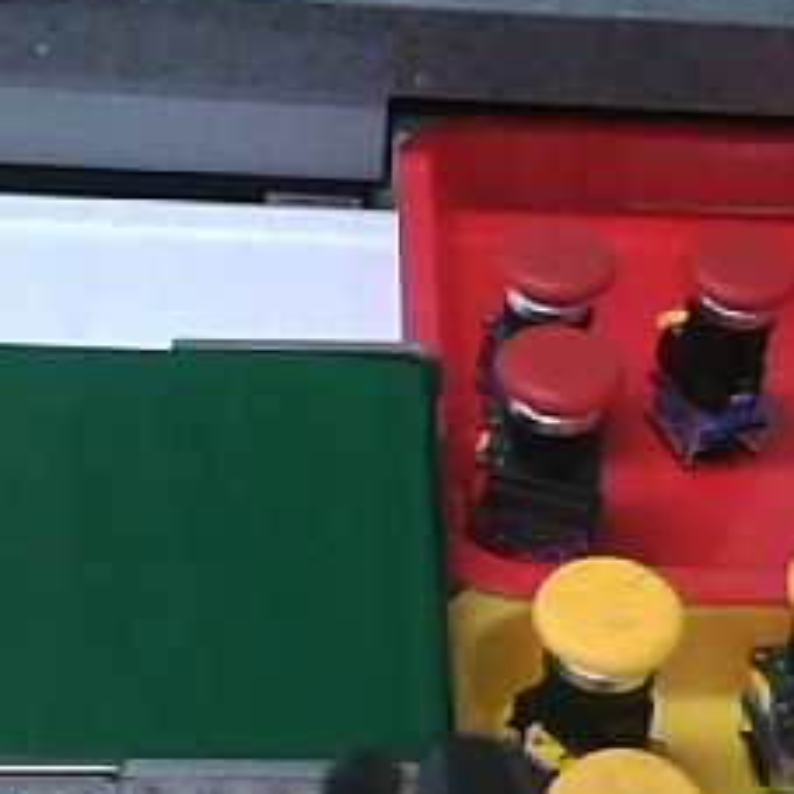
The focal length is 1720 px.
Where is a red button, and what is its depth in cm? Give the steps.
Location: (554, 372)
Endpoints: (494, 372), (620, 372)
Apparent size = 620 − 494 = 126 px
Physical size ≈ 3.6 cm
Depth = focal length × physical size / apparent size = 1720 × 3.6 / 126 = 49.1 cm
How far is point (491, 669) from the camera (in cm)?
48.5
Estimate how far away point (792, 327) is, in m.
0.635
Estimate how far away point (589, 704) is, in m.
0.433
